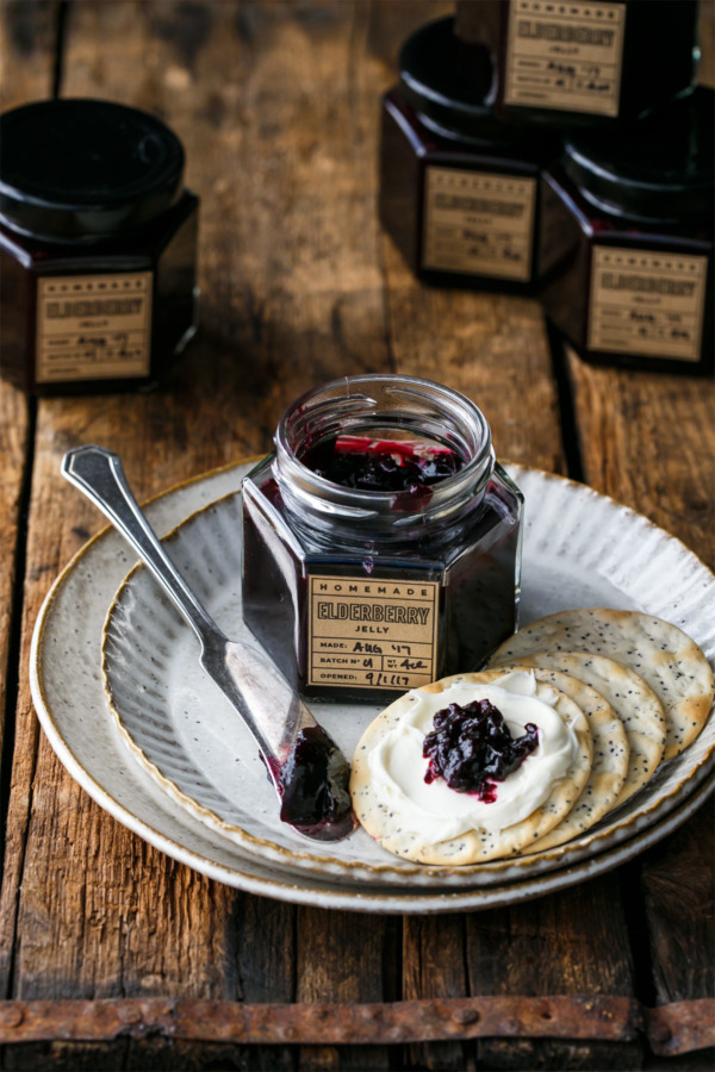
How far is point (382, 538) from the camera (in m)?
0.841
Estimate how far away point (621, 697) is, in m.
0.832
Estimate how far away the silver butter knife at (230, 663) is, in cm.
84.4
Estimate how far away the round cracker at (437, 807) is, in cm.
80.4
